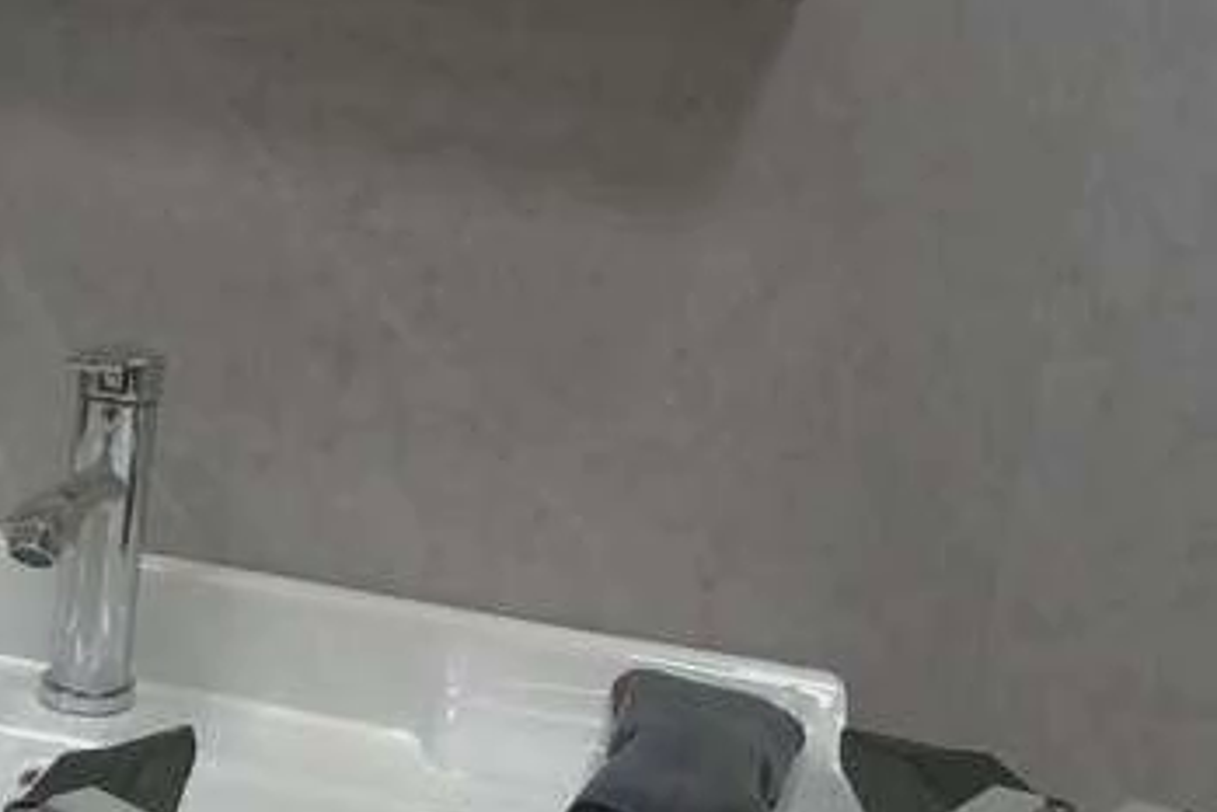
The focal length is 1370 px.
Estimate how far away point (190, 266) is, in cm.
76.2
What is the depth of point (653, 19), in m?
0.734
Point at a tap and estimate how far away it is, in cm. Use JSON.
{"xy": [78, 527], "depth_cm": 62.8}
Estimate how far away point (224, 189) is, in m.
0.757
